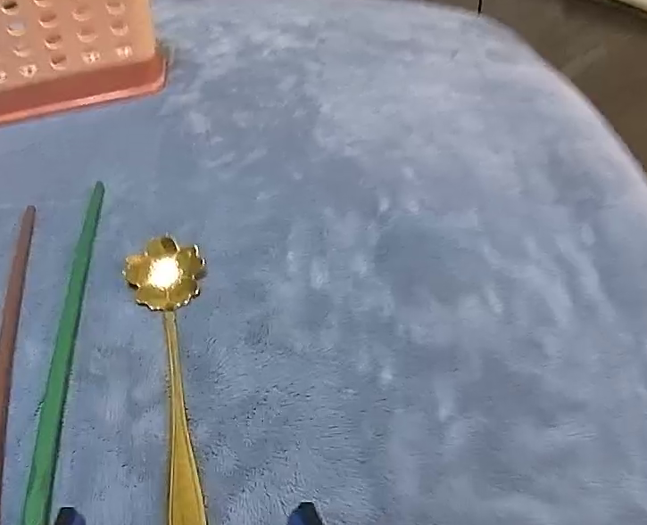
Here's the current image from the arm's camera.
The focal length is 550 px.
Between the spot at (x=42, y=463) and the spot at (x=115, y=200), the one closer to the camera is the spot at (x=42, y=463).
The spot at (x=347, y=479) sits 15 cm from the camera.
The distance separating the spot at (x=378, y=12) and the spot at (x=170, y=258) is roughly 36 cm.
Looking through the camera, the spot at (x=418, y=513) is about 14 cm away.
